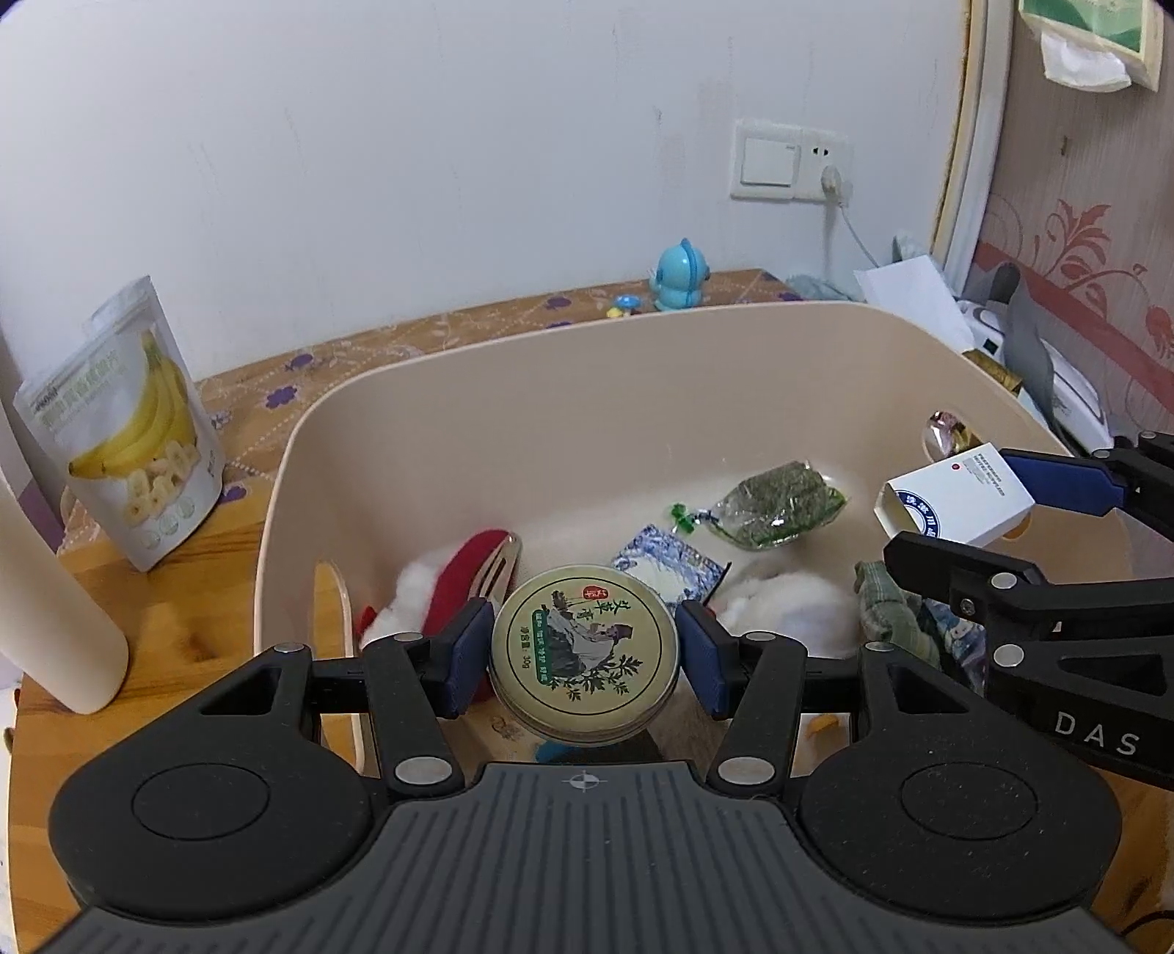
> Would pulling the banana snack pouch to the right bring it closer to the centre of the photo?
A) no
B) yes
B) yes
> Scanning the image right to left, which of the banana snack pouch or the green packet at pixel (780,505) would the arm reach last?
A) the green packet
B) the banana snack pouch
B) the banana snack pouch
